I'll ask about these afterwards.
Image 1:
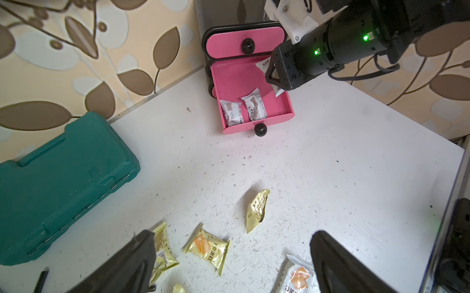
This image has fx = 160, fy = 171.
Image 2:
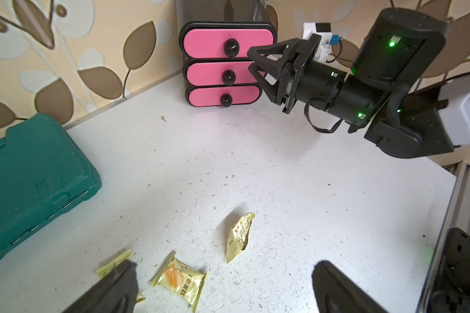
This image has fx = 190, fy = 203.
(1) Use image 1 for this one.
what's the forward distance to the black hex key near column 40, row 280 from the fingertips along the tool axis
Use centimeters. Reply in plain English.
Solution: I'd say 9 centimetres.
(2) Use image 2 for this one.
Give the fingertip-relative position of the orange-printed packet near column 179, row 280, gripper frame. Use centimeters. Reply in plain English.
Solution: Move the gripper 7 centimetres left, 19 centimetres down and 11 centimetres forward.
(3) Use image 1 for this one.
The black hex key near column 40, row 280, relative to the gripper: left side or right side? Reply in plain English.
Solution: It's left for the black hex key near column 40, row 280.
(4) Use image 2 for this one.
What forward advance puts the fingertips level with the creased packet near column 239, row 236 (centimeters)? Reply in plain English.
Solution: That'd be 16 centimetres.
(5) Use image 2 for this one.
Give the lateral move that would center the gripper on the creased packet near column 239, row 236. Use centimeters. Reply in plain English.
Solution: Approximately 2 centimetres right.
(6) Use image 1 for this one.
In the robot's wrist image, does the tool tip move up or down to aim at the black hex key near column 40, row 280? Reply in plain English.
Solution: It's down.
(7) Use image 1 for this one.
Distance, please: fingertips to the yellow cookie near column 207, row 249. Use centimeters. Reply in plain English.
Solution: About 24 centimetres straight-line.
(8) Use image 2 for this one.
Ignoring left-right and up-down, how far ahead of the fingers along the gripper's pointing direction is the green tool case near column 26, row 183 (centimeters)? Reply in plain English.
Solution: 19 centimetres along the approach axis.
